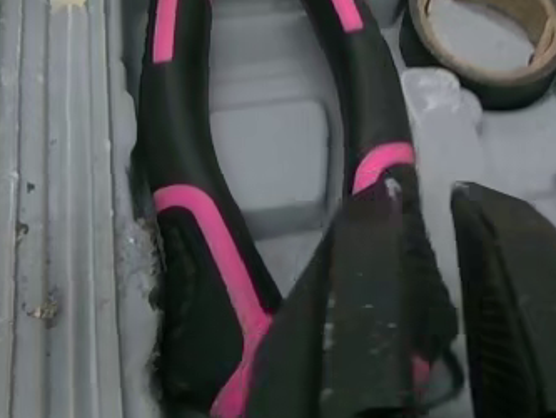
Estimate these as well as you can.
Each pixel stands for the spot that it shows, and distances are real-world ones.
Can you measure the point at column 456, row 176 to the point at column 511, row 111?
27 mm
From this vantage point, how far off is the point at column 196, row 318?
111 mm
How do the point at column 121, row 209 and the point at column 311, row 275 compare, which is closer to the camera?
The point at column 311, row 275
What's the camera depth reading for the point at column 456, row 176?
126 mm
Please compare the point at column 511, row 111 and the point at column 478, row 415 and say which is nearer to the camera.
The point at column 478, row 415
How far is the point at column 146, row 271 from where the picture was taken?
117 mm
